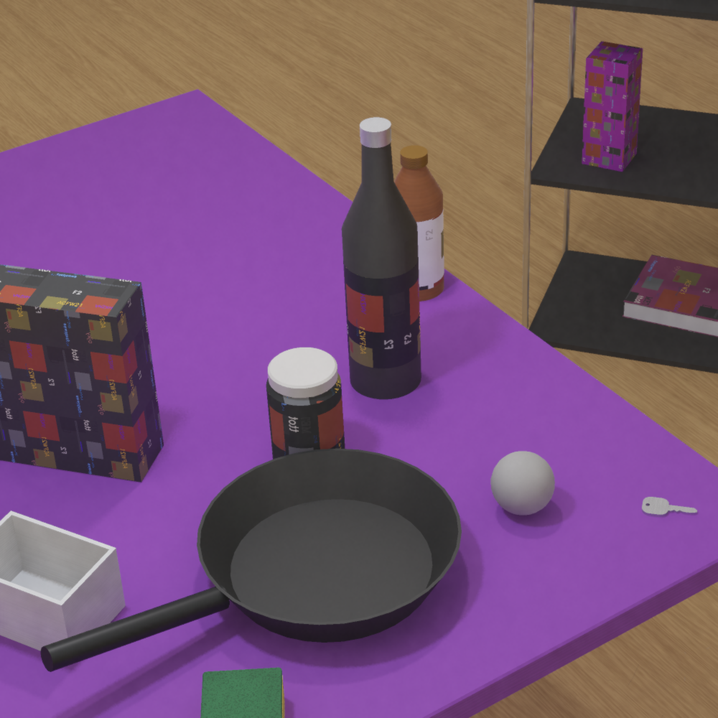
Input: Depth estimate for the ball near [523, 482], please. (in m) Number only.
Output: 1.57
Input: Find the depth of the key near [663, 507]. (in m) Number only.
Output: 1.61
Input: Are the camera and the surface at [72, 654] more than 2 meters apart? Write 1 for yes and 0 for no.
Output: 0
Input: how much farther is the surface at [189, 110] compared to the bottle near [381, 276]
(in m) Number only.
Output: 0.65
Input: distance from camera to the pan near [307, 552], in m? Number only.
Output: 1.57
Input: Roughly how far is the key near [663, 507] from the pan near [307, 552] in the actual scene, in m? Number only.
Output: 0.34
